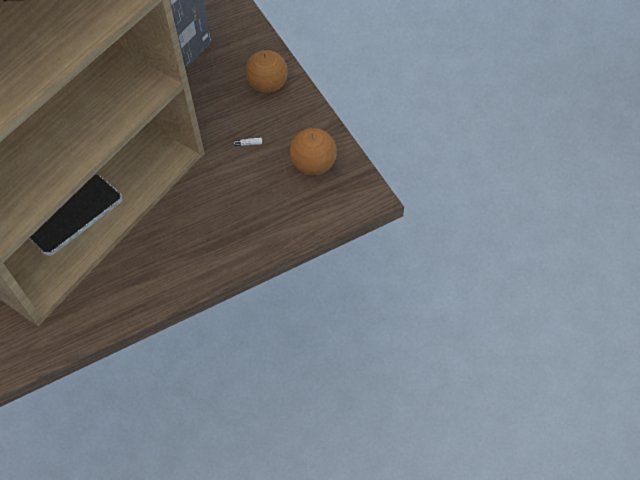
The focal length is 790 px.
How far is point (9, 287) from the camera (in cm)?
101.8
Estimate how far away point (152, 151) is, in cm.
126.4
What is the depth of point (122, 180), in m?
1.234
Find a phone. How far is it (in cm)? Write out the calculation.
Pixel: (76, 215)
Opposite edges: (42, 251), (110, 185)
Size in pixels = sqrt((110 - 42)**2 + (251 - 185)**2) = 95 px
Real size ~ 14.4 cm
Depth = focal length * real size / size in pixels = 790 * 14.4 / 95 = 119.7 cm
